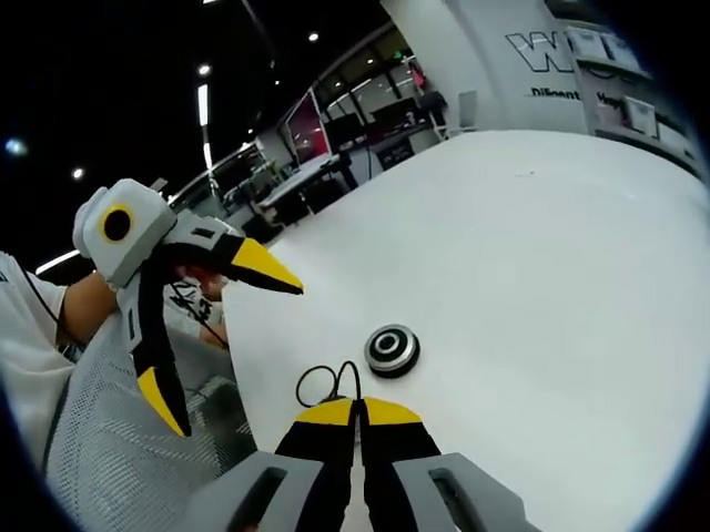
Measured from the camera, point (x=263, y=150) is 368cm away.
The real-world distance between point (x=377, y=191) and point (x=489, y=136) is approximately 56cm.
Seen from the camera, point (x=377, y=191) lies at a depth of 56cm.
